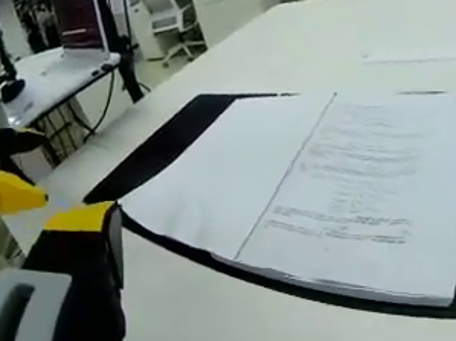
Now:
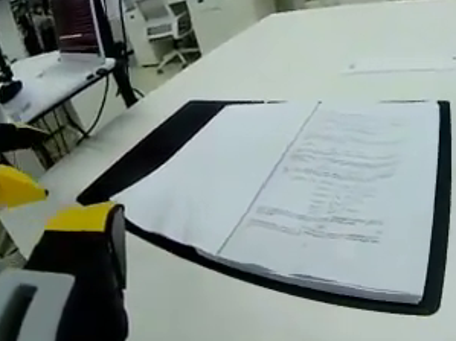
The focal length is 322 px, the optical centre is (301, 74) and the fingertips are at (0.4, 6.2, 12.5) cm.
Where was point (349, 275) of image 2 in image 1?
[375, 279]
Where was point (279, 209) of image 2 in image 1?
[297, 209]
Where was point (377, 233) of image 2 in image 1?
[403, 233]
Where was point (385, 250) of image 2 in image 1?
[411, 251]
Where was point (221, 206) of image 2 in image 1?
[236, 206]
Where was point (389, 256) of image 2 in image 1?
[416, 258]
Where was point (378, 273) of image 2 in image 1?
[406, 276]
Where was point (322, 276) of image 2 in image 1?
[346, 280]
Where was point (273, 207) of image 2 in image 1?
[291, 207]
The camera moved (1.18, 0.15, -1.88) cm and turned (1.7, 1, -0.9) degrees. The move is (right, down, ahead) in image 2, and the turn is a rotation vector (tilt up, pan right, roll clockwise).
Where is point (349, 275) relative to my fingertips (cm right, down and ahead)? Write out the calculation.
Same point in image 1: (375, 279)
Lens distortion: too large to triangulate
Depth ≈ 21.6 cm
Right of the camera ≈ 3.8 cm
Down from the camera ≈ 15.8 cm
From the fingertips = (right, down, depth) - fingertips = (3.8, 15.8, 21.6) - (0.4, 6.2, 12.5) = (3.4, 9.6, 9.1) cm
Between the fingers? no
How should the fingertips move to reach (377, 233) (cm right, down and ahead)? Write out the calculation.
Same point in image 1: (403, 233)
Lens distortion: too large to triangulate
Depth ≈ 25.0 cm
Right of the camera ≈ 6.6 cm
Down from the camera ≈ 13.8 cm
From the fingertips = (right, down, depth) - fingertips = (6.6, 13.8, 25.0) - (0.4, 6.2, 12.5) = (6.2, 7.6, 12.5) cm
Between the fingers? no
